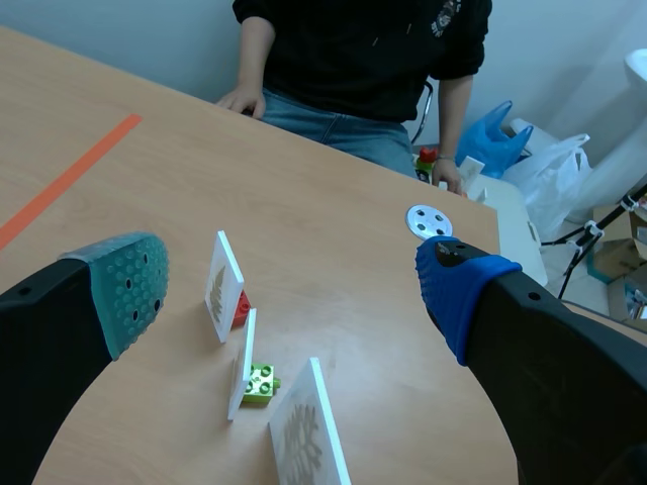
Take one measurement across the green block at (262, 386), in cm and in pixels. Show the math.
True size: about 3.6 cm
Edge pixels: (258, 402), (268, 365)
Apparent size = sqrt((268 - 258)^2 + (402 - 365)^2) = 38 px
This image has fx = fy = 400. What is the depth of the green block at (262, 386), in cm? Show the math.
Depth = focal length * true size / apparent size = 400 * 3.6 / 38 = 37.9 cm
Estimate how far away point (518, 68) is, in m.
2.008
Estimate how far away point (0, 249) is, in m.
0.411
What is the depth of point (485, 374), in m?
0.098
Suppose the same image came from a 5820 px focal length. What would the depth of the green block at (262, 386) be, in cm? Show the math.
Depth = focal length * true size / apparent size = 5820 * 3.6 / 38 = 551.4 cm
